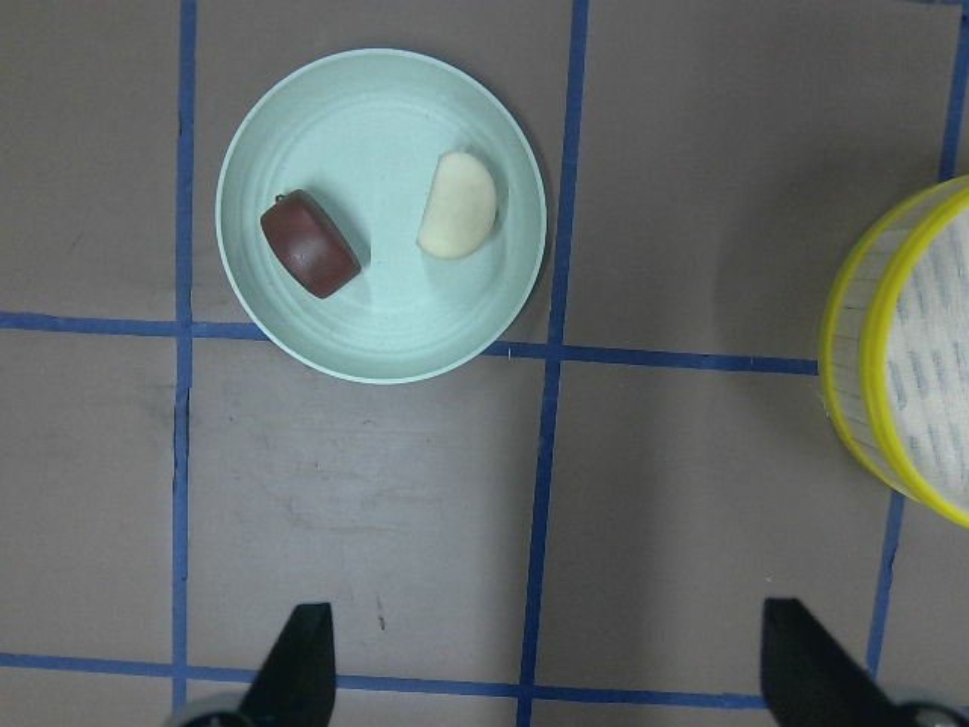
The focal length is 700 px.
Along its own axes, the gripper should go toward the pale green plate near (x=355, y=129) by 97 millimetres to the left and 176 millimetres up.
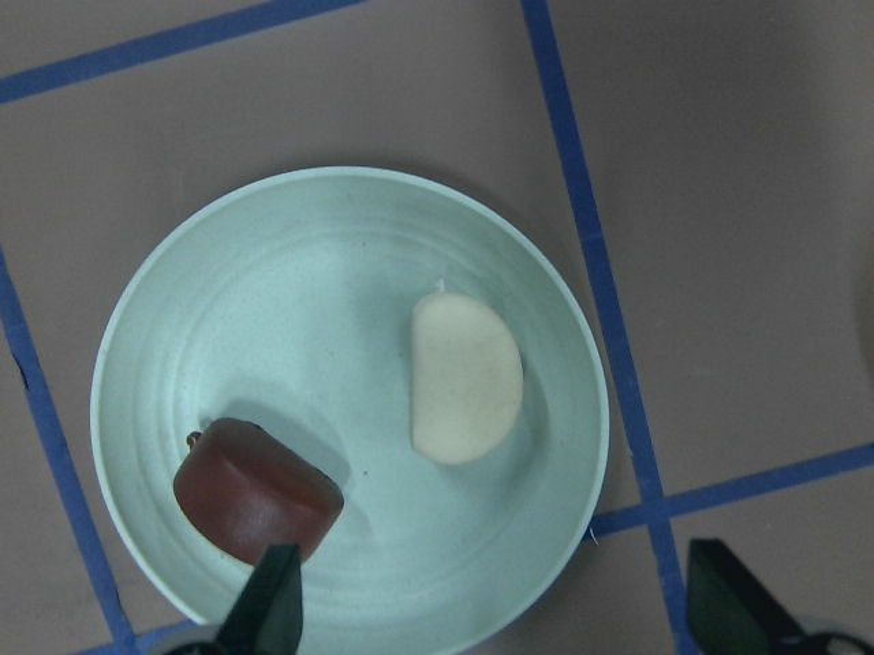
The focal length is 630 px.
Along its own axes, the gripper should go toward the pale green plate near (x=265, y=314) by 85 millimetres to the left and 53 millimetres up.
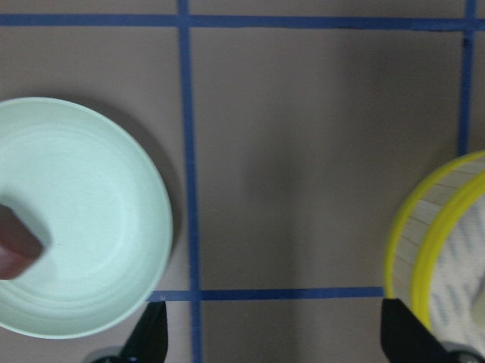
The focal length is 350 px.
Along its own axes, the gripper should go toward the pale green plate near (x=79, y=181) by 155 millimetres to the left and 43 millimetres up.
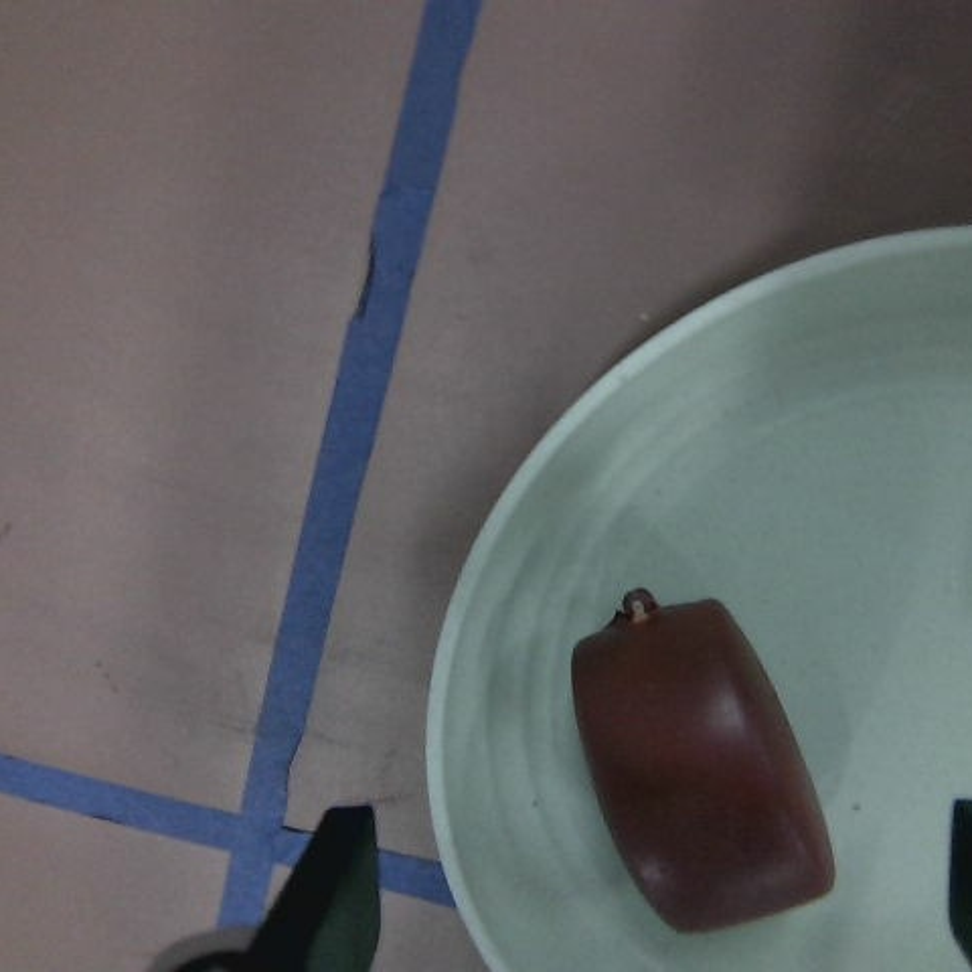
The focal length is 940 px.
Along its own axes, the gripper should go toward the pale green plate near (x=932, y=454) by 57 millimetres to the right and 61 millimetres up.
